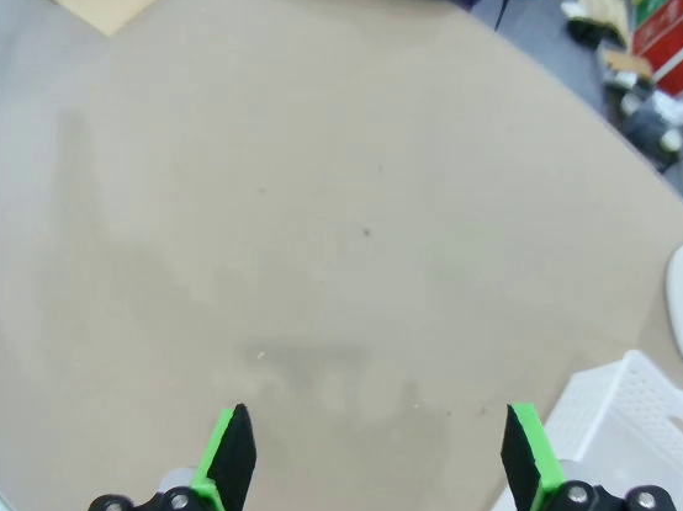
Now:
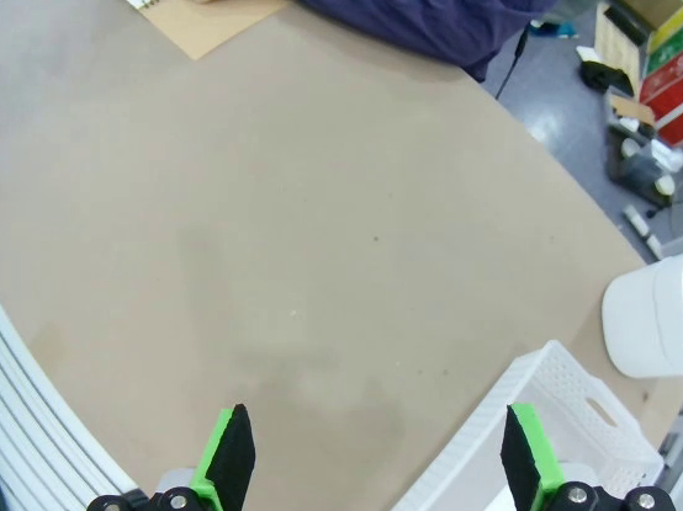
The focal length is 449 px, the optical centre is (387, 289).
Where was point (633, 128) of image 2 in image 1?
[630, 83]
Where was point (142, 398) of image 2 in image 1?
[81, 486]
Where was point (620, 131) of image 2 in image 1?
[617, 88]
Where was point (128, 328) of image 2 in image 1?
[51, 395]
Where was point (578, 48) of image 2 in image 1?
[563, 5]
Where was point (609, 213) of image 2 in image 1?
hidden
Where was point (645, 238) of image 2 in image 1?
hidden
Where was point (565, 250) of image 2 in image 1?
[614, 220]
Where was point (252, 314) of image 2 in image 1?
[203, 361]
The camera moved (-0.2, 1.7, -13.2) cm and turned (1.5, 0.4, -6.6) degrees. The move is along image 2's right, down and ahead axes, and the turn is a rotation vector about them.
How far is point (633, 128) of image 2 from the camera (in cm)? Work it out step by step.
Match in image 1: (630, 83)
Lens distortion: too large to triangulate
Depth ≈ 162.8 cm
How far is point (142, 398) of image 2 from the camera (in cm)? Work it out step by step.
Match in image 1: (81, 486)
Lens distortion: too large to triangulate
Depth ≈ 36.7 cm
